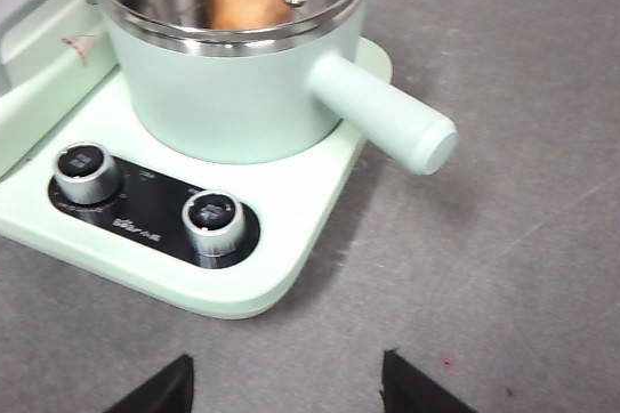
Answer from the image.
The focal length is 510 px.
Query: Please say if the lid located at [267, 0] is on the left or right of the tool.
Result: Relative to the end effector, the lid located at [267, 0] falls on the left.
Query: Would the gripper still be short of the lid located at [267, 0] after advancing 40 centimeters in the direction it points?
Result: No.
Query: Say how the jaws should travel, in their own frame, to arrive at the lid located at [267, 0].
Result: The hand-frame displacement from the fingertips to the lid located at [267, 0] is 1.0 centimeters left, 9.6 centimeters up and 21.7 centimeters forward.
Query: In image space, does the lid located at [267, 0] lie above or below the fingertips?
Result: The lid located at [267, 0] appears above the fingertips in the image.
